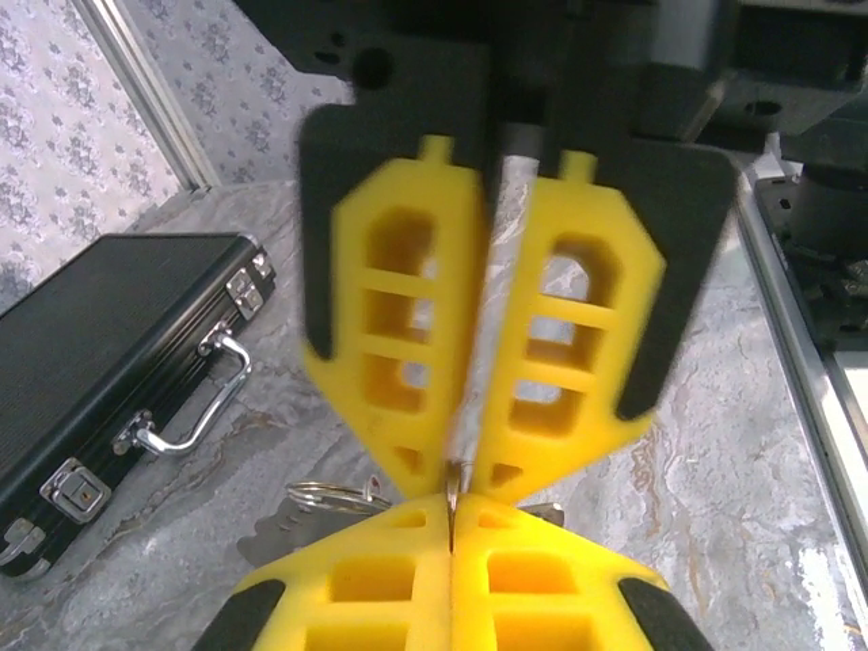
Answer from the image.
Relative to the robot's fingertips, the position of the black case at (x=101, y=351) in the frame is higher.
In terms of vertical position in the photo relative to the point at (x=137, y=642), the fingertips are further up.
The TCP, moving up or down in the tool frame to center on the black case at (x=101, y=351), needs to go 111 mm down.
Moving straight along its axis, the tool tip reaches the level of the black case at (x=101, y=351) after 268 mm.
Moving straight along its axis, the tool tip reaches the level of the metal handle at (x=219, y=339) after 310 mm.
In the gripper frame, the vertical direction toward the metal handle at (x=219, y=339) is down.
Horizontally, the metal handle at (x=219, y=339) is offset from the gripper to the left.
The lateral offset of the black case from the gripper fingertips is 252 mm left.
